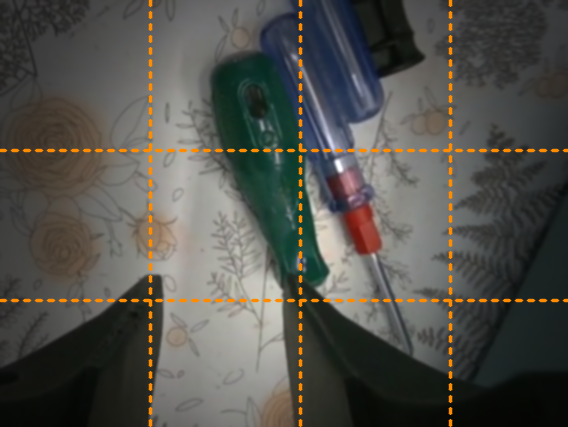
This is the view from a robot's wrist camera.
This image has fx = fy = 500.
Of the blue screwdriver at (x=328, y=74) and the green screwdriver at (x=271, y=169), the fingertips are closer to the green screwdriver.
